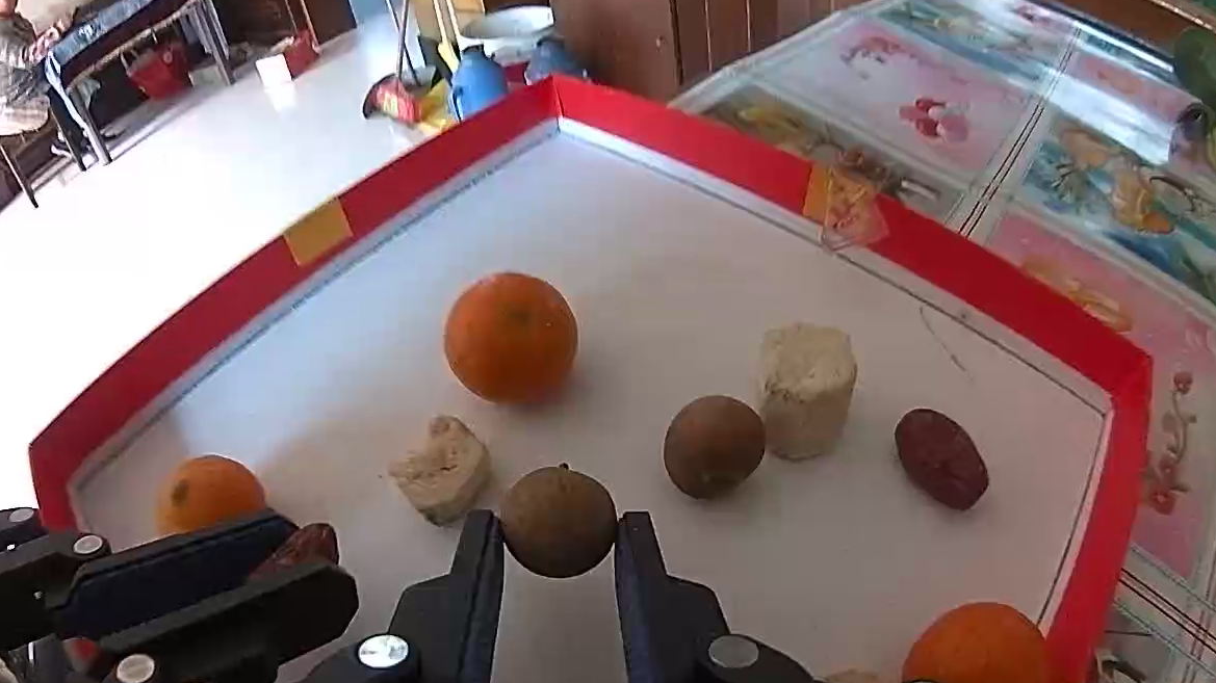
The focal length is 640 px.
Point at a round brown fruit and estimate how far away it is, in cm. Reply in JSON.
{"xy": [555, 513], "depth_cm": 11.5}
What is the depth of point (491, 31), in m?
1.653
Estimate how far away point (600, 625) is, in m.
0.135
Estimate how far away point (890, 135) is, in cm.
26.2
